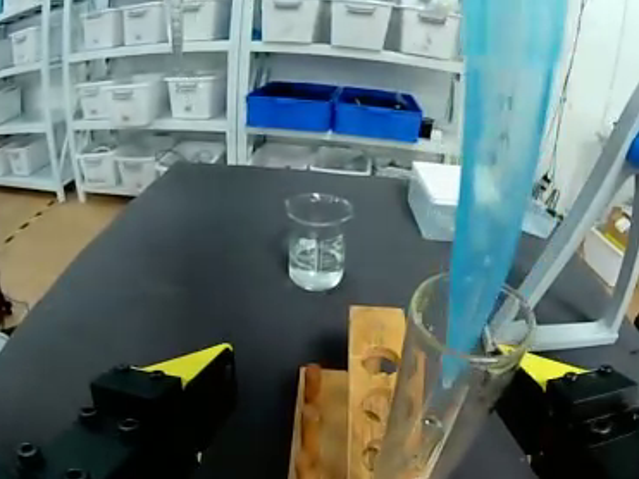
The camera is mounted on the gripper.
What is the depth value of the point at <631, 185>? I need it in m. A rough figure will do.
I'd say 2.11 meters.
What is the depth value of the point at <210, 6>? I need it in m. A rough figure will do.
I'd say 1.47 meters.
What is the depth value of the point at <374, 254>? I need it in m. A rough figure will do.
I'd say 0.44 meters.
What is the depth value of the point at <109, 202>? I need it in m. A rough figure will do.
I'd say 2.07 meters.
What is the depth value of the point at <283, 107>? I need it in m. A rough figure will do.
I'd say 1.63 meters.
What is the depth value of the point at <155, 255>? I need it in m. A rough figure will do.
I'd say 0.41 meters.
